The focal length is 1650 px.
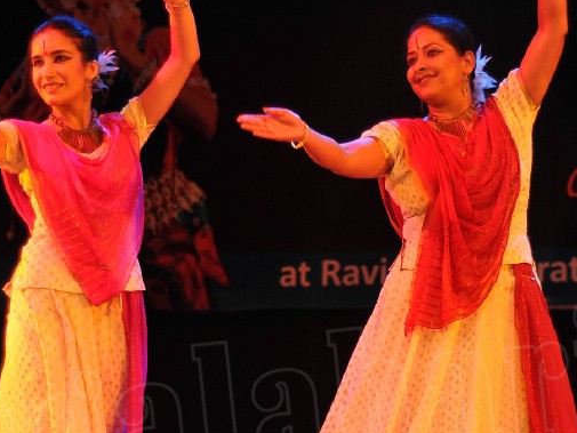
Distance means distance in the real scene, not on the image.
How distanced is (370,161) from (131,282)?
0.72 m

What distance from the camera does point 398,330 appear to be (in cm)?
405

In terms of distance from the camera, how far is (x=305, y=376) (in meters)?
5.55

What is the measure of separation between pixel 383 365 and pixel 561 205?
134 cm

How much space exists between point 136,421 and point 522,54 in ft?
6.11

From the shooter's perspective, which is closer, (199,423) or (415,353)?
(415,353)

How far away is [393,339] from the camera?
13.3 ft

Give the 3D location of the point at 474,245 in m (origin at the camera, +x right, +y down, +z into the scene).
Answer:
(0.45, 0.07, 4.00)

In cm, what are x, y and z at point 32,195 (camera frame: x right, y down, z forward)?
(-65, -5, 424)

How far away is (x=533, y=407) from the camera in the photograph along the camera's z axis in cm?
395

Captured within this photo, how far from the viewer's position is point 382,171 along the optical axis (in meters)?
4.07

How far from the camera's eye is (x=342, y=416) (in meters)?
4.06

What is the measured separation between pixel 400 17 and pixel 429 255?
1540 mm

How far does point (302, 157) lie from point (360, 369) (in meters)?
1.49

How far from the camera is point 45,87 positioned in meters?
4.25

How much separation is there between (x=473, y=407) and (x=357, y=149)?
680 millimetres

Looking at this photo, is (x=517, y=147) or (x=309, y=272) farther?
(x=309, y=272)

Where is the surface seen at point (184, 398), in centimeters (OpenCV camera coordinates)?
(-35, 61, 562)

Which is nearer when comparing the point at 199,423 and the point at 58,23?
the point at 58,23

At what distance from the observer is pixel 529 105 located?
419 cm

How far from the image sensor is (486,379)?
156 inches
